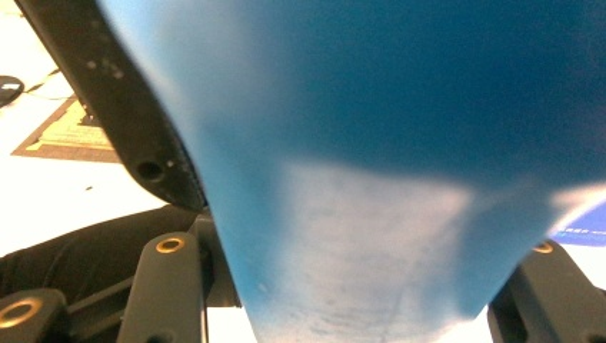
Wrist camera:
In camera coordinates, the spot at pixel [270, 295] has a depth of 7.2 centimeters.
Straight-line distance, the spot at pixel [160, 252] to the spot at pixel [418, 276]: 5.6 centimeters.
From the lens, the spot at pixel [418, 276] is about 6.1 centimeters away.
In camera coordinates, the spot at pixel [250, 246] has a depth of 6.4 centimeters.
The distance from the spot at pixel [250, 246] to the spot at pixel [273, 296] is 1.6 centimeters.
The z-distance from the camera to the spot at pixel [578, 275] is 6.3 centimeters.
